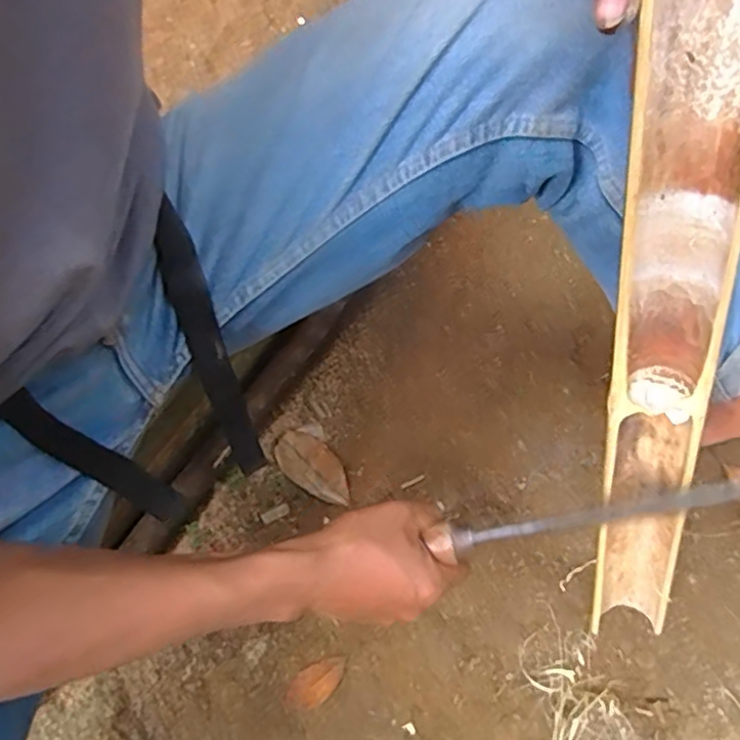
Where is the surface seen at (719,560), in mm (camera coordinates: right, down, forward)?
(332, 181, 568)

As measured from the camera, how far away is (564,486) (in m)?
0.62

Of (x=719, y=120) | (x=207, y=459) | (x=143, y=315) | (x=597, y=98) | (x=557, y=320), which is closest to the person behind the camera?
(x=719, y=120)

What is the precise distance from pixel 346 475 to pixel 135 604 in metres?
0.34

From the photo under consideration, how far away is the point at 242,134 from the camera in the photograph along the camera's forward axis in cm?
42.3

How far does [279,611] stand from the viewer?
1.285ft

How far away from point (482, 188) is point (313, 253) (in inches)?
4.67

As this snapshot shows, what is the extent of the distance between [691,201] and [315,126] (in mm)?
223

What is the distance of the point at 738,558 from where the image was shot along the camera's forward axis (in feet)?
1.85

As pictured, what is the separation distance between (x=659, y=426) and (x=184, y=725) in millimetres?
470

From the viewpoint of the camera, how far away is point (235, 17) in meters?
0.90

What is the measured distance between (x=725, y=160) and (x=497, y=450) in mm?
395

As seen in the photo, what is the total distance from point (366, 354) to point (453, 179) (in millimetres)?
355

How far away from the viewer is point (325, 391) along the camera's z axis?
0.73 metres

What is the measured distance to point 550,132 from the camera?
38.5 cm

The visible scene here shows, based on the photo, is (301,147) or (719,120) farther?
(301,147)

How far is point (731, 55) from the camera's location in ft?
0.94

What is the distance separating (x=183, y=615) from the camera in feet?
1.15

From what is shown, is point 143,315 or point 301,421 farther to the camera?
point 301,421

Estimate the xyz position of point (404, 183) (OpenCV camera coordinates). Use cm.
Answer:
(2.3, -11.5, 40.7)

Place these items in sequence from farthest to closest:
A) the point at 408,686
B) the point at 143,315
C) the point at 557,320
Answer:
the point at 557,320 → the point at 408,686 → the point at 143,315

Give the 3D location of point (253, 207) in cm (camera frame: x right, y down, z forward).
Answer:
(-7.2, -10.2, 42.9)

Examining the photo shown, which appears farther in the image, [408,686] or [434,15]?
[408,686]
